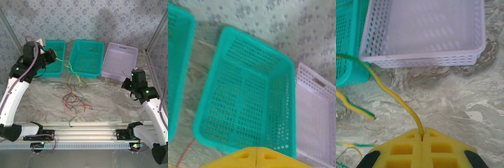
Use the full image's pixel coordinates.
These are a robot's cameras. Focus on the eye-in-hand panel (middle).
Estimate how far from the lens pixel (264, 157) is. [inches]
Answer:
3.0
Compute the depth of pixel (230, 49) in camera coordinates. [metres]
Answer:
0.598
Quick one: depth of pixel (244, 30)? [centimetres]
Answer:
57.6
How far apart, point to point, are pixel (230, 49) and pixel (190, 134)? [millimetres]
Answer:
291
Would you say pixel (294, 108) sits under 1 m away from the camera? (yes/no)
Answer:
Yes.
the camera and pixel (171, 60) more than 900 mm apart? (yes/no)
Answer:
No.
